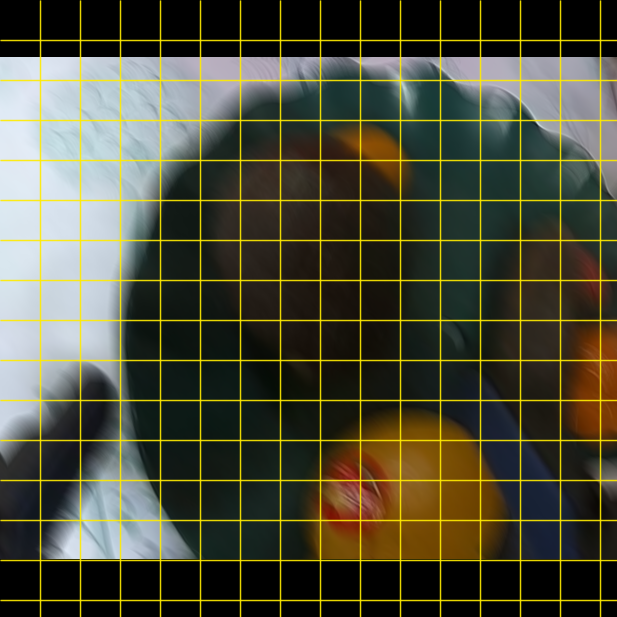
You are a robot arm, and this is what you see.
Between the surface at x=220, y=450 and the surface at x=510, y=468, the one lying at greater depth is the surface at x=220, y=450.
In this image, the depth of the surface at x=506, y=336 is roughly 152 mm.
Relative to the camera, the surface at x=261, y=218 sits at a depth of 119 mm.
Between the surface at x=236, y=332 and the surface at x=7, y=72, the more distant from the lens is the surface at x=7, y=72.
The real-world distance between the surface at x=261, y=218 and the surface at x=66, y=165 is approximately 110 mm.
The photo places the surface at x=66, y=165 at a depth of 173 mm.
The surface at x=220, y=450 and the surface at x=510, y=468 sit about 83 mm from each other.
